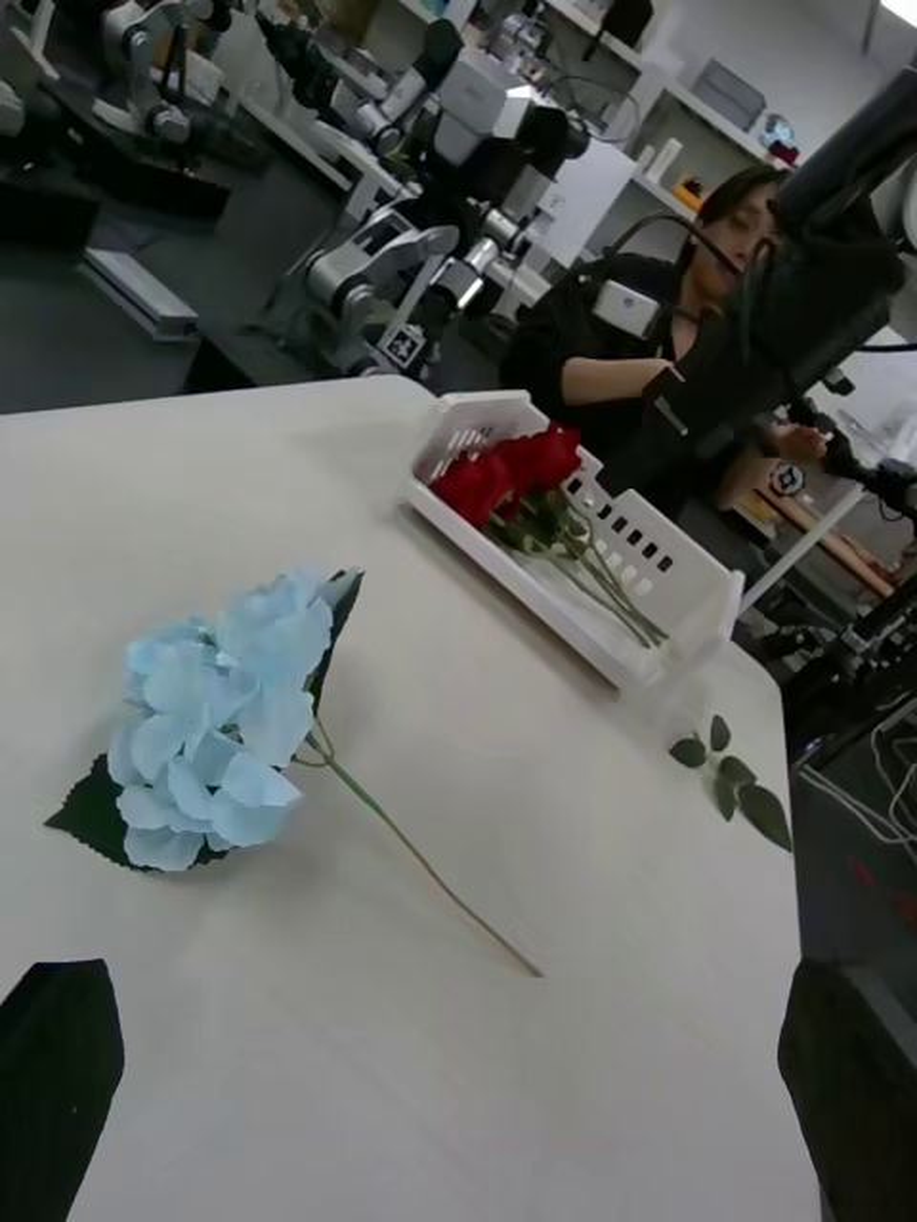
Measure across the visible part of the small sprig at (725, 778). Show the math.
True size ≈ 12.2 cm
Edge pixels: (695, 734), (766, 837)
Size in the image = √((766 − 695)² + (837 − 734)²) = 125 px
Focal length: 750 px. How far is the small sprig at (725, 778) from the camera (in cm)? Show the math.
Depth = focal length × true size / size in the image = 750 × 12.2 / 125 = 73.2 cm
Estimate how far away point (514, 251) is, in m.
2.260
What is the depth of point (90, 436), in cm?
56.6
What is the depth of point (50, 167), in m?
2.510
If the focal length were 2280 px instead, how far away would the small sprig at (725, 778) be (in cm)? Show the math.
Depth = focal length × true size / size in the image = 2280 × 12.2 / 125 = 222.5 cm
